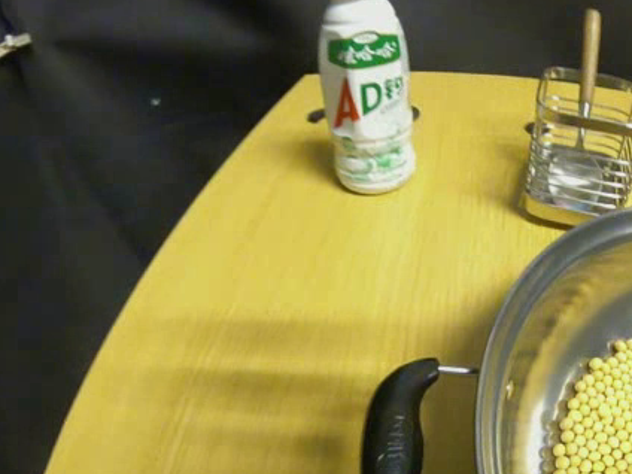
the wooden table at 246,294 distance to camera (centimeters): 30.2
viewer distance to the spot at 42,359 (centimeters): 61.8
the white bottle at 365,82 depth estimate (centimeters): 30.7
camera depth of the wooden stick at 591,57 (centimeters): 30.4
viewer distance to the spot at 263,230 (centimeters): 35.3
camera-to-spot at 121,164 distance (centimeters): 71.4
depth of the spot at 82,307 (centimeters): 68.8
